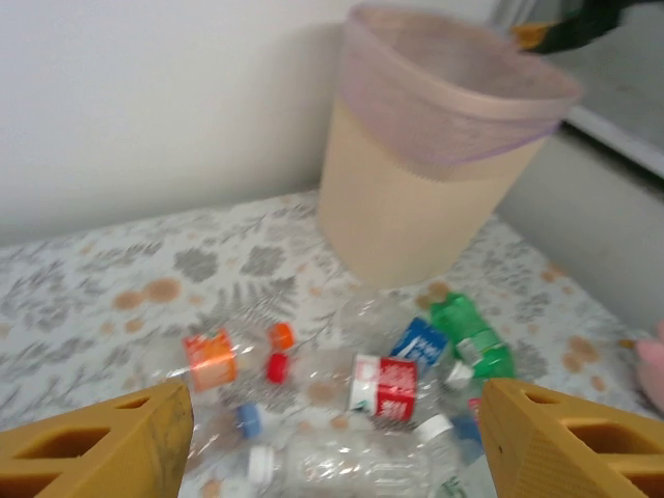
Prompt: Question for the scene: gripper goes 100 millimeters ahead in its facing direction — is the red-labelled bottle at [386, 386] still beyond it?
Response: Yes.

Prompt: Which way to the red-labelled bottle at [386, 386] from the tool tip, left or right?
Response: Right.

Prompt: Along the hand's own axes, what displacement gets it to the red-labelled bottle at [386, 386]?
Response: 54 millimeters to the right, 225 millimeters down and 239 millimeters forward.

